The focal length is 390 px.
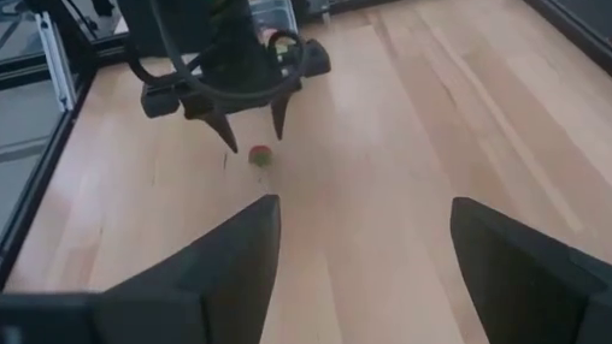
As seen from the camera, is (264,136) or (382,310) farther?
(264,136)

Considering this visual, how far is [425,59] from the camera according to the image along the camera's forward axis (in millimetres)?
540

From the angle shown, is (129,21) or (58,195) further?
(58,195)

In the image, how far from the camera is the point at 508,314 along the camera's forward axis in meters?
0.077

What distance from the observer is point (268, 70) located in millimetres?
339

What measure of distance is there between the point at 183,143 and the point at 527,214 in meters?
0.412

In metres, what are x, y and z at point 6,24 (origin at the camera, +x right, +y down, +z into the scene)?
(-1.590, -0.788, 2.154)

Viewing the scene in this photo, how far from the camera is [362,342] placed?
321 millimetres

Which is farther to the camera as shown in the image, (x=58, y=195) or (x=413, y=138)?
(x=58, y=195)

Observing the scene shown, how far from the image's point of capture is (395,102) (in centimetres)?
49.4

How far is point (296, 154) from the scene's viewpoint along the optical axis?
0.470 meters

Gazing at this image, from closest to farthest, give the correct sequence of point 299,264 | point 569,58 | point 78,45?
point 299,264
point 569,58
point 78,45

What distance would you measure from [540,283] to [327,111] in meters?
0.454

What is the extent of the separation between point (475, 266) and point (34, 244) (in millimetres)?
509

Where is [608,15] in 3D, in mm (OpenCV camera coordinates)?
(1561, -808, 1859)

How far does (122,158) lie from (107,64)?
261 millimetres

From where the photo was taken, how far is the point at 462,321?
0.313 m

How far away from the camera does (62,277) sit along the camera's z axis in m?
0.424

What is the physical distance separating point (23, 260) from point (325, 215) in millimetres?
333

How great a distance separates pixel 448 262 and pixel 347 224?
0.103 metres

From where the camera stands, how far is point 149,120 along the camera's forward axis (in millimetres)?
572

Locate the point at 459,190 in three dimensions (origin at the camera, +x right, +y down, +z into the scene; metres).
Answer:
(0.157, 0.019, 0.392)

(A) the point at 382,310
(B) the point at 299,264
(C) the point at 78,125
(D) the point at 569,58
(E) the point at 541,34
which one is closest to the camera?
(A) the point at 382,310
